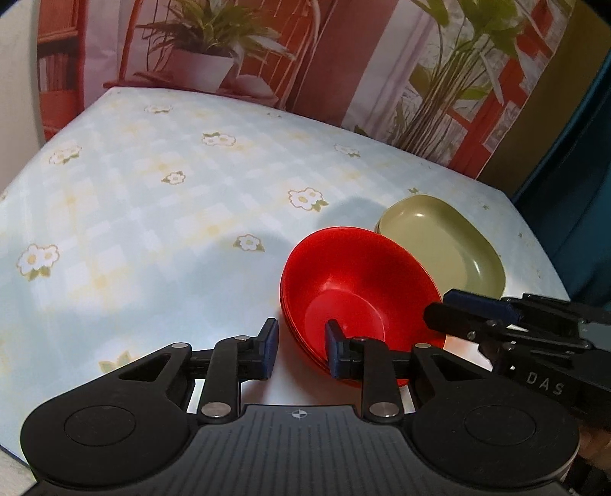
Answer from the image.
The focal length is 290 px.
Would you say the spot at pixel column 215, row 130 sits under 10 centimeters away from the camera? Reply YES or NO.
NO

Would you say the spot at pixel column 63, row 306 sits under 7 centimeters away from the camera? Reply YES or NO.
NO

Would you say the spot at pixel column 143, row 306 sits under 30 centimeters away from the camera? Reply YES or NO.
YES

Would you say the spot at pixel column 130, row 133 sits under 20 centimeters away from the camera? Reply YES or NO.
NO

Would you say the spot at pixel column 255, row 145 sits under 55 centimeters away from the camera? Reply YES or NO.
YES

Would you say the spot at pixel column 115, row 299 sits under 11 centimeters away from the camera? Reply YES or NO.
NO

